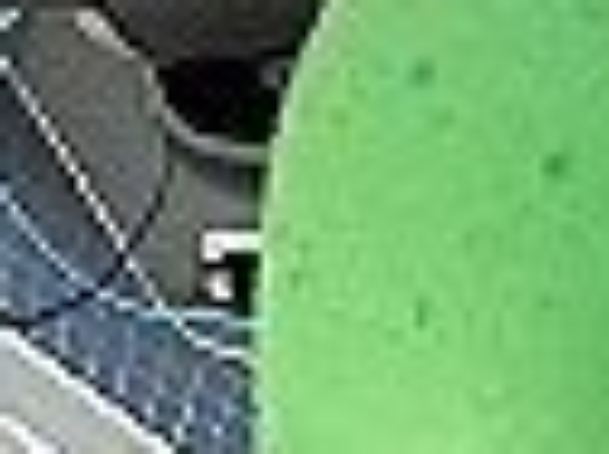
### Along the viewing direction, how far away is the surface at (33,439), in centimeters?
About 115.2 cm.

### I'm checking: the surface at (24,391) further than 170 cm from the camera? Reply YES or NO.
NO.

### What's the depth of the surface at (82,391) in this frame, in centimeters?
About 120.5 cm.

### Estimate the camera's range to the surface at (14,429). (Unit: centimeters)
About 115.8 cm.

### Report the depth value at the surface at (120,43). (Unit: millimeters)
About 411 mm.

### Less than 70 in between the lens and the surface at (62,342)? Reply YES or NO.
YES.

